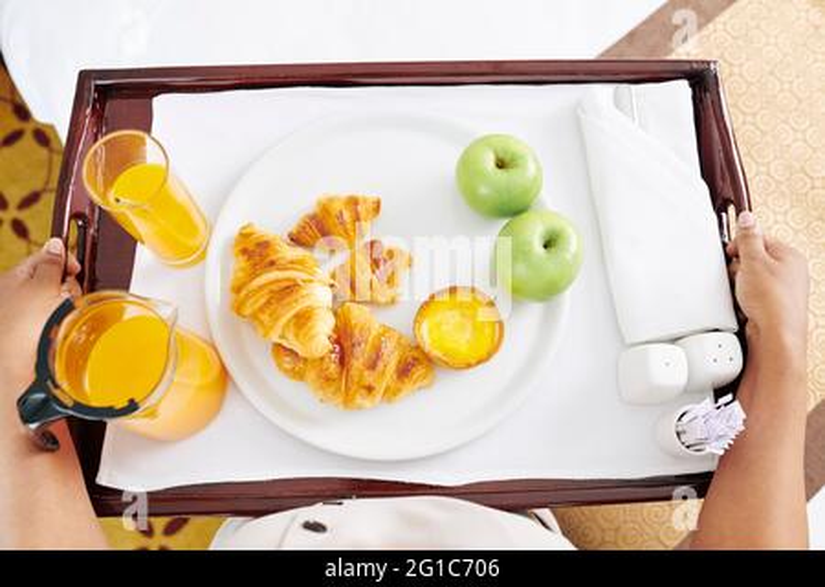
In terms of depth, which comes first from the camera: the spot at pixel [646, 125] or the orange juice pitcher?

the orange juice pitcher

Can you tell how far the golden croissant near [360, 362] is from the camera?

approx. 30.5 inches

how about the green apple near [538, 255], is it farther than 60 inches from the camera
Return a boolean.

false

